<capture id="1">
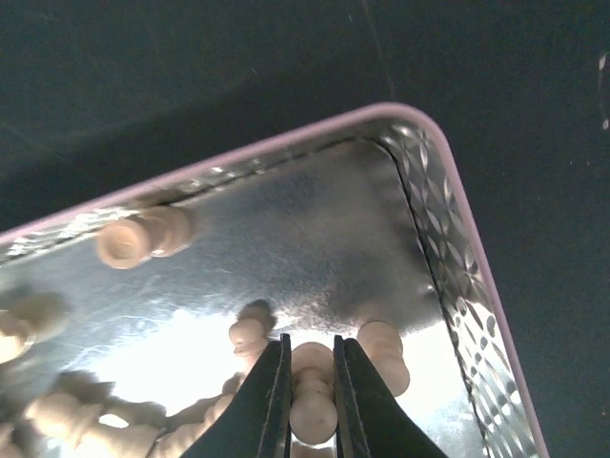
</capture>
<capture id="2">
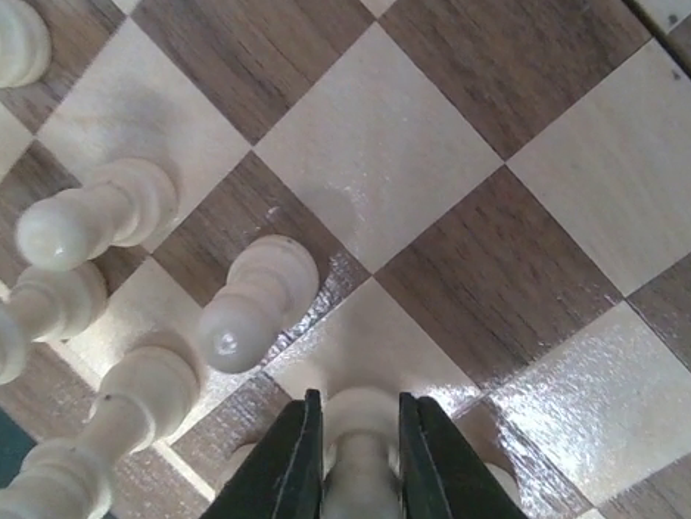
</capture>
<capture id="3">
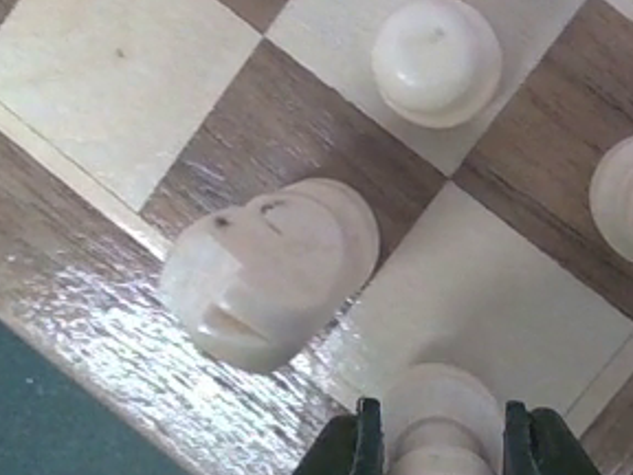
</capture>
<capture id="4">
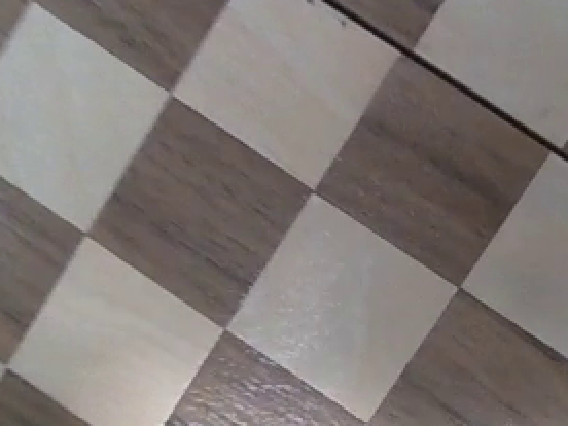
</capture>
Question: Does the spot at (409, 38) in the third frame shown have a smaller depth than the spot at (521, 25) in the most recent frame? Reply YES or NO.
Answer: YES.

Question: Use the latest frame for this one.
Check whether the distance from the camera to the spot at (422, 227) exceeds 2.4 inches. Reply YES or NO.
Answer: YES.

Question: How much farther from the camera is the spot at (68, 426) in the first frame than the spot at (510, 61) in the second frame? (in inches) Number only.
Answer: 1.3

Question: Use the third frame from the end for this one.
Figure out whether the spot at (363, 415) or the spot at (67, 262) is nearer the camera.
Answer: spot at (67, 262)

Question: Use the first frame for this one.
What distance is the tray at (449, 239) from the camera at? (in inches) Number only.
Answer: 3.8

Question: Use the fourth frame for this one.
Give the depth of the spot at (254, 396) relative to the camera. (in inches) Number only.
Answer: 5.7

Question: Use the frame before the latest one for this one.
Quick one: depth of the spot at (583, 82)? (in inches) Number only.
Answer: 4.1

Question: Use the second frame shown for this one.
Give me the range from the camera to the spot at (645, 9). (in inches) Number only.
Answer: 3.2

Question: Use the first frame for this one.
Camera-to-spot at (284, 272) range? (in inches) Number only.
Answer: 5.0

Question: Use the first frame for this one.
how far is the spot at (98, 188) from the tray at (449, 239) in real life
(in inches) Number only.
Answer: 4.5

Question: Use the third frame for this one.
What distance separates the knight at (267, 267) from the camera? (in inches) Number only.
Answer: 3.2

